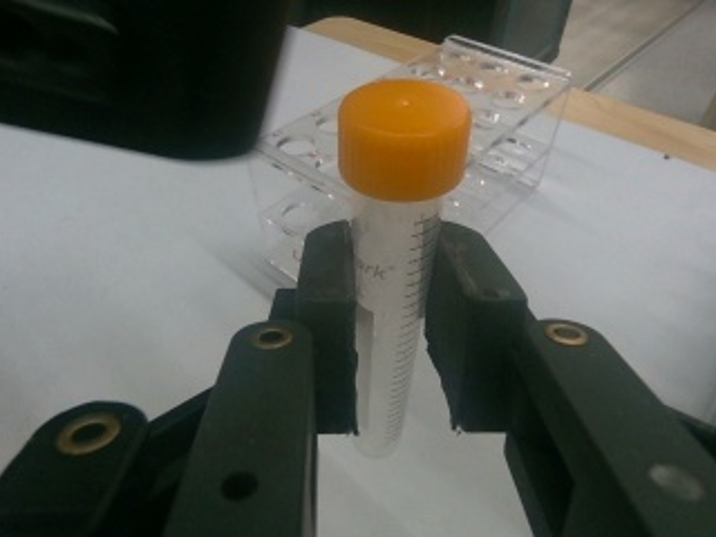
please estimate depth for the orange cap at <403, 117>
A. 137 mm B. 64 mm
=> B. 64 mm
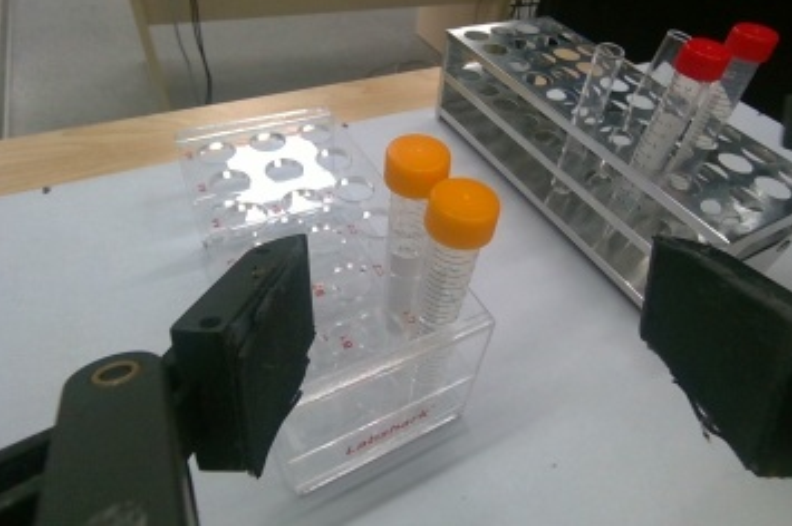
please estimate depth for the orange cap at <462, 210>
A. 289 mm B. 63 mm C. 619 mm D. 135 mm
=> D. 135 mm
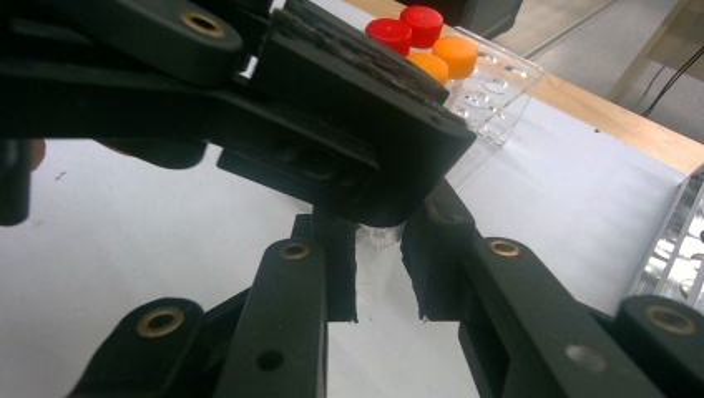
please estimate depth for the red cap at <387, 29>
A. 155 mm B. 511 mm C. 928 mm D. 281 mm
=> A. 155 mm
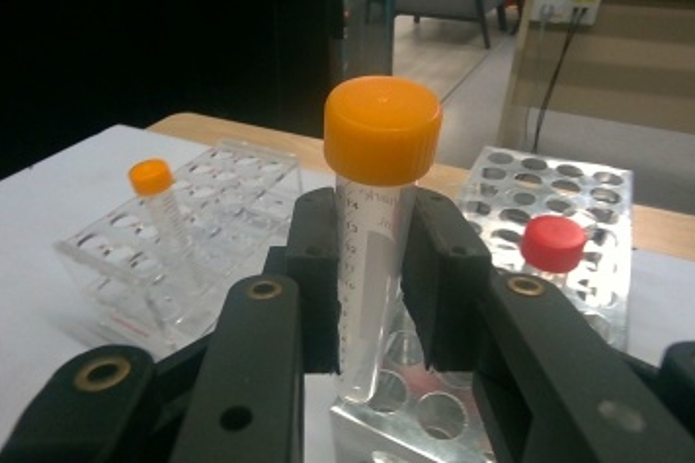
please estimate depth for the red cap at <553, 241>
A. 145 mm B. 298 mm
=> A. 145 mm
